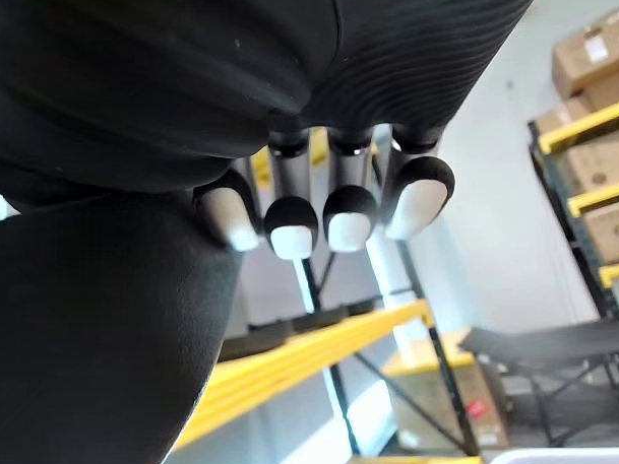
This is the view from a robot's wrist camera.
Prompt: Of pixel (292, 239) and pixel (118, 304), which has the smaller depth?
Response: Pixel (118, 304) is closer to the camera.

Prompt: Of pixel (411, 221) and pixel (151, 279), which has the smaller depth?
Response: Pixel (151, 279) is closer to the camera.

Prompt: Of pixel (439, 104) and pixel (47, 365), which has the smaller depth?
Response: Pixel (47, 365) is closer to the camera.

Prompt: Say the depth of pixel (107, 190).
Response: Somewhere near 0.070 meters.

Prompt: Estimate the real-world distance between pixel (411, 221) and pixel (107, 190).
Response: About 0.095 meters.

